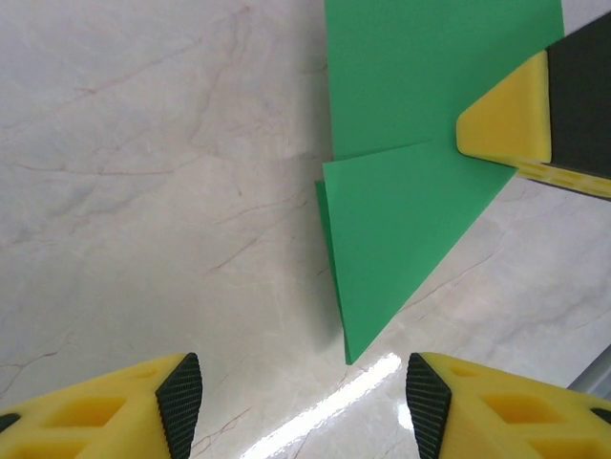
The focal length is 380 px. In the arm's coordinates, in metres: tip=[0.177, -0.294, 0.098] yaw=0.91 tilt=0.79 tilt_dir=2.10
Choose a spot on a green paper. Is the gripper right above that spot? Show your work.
Green paper: pixel (399, 206)
Going straight down, the gripper lands at: (237, 355)
Gap right in the image ~ 0.056 m
Gap up in the image ~ 0.060 m
Image right, in the arm's axes = (cos(yaw), sin(yaw)) = (cos(0.91), sin(0.91)) = (0.614, 0.790)
Image up, in the arm's axes = (-sin(yaw), cos(yaw)) = (-0.790, 0.614)
Move = gap right * image right + gap up * image up = 0.056 * (0.614, 0.790) + 0.060 * (-0.790, 0.614) = (-0.013, 0.081) m
Goal = tip + move = (0.177, -0.294) + (-0.013, 0.081) = (0.164, -0.213) m
Length of the move = sqrt((-0.013)**2 + 0.081**2) = 0.082 m
Lined up (within 0.02 m)? 0.082 >= 0.02, so no
